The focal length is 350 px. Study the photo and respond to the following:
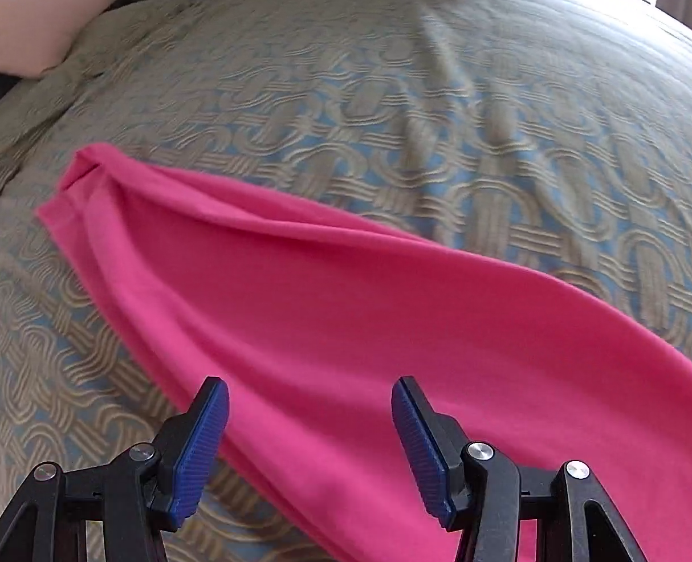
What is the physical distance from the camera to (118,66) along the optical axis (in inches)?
15.93

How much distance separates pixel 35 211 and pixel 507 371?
0.441 metres

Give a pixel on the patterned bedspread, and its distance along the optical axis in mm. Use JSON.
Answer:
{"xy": [366, 91], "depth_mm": 282}

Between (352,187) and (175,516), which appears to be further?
(352,187)

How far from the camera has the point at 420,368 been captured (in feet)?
0.482

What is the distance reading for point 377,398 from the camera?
0.139 meters

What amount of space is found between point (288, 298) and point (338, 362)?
4.3cm

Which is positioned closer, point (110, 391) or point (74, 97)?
point (110, 391)

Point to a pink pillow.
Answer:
(19, 17)

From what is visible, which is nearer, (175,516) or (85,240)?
(175,516)

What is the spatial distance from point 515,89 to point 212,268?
30.7 centimetres

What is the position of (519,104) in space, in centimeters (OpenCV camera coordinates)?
(15.7, -15.6, 25.6)

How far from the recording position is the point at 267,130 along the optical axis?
0.877ft

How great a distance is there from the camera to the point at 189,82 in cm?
33.9

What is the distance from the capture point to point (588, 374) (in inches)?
5.20

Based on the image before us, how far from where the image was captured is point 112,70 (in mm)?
403

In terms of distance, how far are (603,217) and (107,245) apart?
1.126 feet

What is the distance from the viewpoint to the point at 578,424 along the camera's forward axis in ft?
0.399

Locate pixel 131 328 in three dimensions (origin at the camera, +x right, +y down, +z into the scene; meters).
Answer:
(-0.122, 0.027, 0.173)
